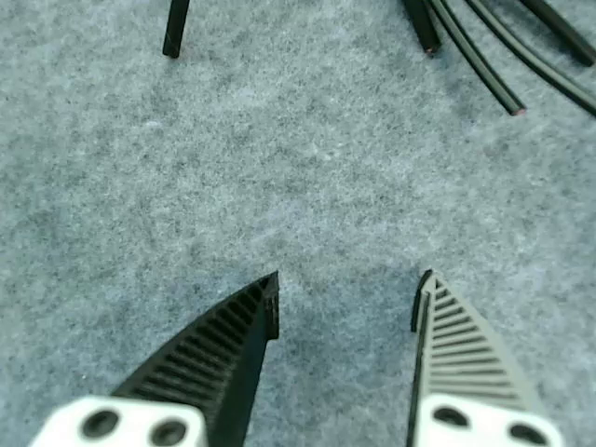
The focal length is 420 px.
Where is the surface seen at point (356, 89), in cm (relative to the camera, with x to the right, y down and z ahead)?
(1.8, -4.2, 13.1)

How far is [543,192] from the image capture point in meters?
0.121

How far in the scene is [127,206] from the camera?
0.141 m

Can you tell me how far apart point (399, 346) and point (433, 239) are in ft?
0.109

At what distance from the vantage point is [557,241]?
0.392 feet

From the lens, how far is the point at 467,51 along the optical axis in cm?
11.7

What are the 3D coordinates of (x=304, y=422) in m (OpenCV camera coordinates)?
(0.001, 0.060, 0.128)

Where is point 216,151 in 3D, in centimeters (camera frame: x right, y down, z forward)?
(-2.7, -2.4, 13.7)

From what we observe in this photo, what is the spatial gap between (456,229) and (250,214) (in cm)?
6.3

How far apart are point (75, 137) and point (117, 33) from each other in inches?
1.52

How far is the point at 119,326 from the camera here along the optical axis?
0.139 m

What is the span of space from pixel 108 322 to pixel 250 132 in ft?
0.257

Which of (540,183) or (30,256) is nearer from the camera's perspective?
(540,183)

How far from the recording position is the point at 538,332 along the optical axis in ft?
0.390

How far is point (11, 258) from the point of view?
0.147 m

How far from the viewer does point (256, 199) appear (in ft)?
0.441

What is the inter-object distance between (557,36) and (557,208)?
0.050 m

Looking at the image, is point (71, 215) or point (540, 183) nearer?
point (540, 183)

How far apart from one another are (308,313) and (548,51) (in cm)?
10.5

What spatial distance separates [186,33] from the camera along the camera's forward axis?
141 millimetres
